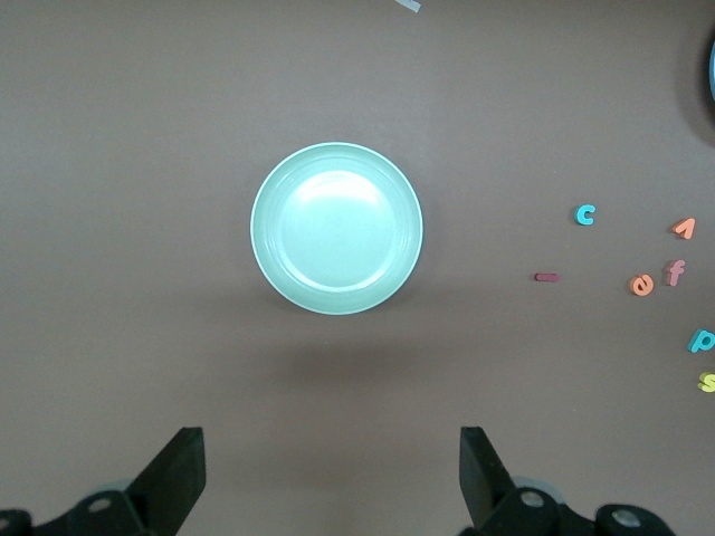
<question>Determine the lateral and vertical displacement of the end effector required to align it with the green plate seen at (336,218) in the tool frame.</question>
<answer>0.019 meters left, 0.096 meters up</answer>
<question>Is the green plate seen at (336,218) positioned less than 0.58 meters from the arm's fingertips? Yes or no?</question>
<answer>Yes</answer>
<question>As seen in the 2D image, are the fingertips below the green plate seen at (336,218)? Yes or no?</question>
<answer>Yes</answer>
